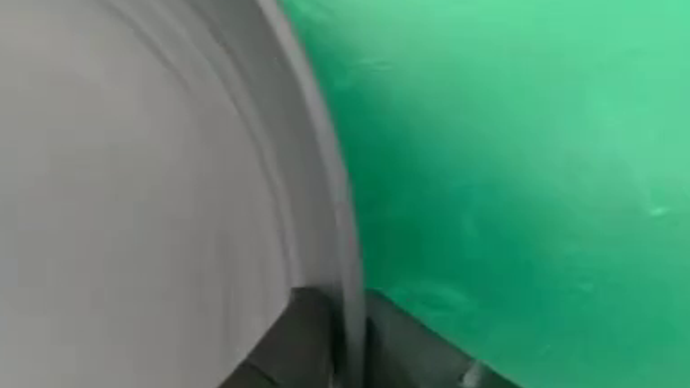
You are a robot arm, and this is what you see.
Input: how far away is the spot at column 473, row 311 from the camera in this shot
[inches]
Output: 4.9in
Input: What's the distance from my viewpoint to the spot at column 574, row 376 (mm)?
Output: 125mm
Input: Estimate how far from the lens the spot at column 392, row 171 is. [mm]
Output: 123mm
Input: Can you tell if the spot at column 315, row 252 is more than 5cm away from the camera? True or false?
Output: true
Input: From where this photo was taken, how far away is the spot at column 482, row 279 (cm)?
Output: 12.4cm
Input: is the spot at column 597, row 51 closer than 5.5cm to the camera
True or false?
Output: false
